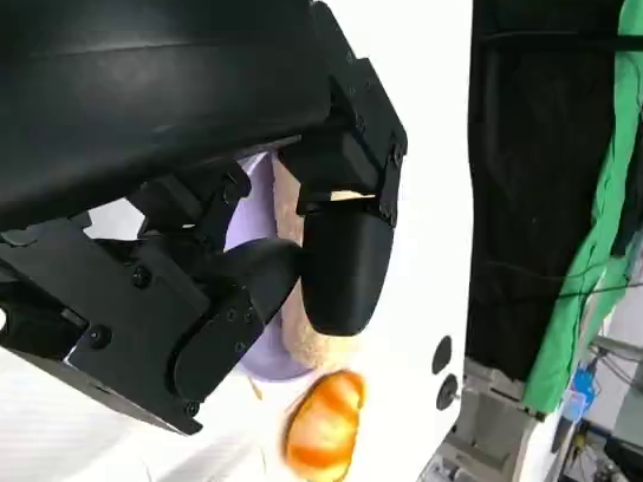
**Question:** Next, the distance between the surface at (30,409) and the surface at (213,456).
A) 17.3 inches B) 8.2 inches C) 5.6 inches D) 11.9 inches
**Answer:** C) 5.6 inches

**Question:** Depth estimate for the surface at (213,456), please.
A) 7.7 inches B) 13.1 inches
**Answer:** B) 13.1 inches

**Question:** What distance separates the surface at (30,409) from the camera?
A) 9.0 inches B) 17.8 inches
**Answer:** A) 9.0 inches

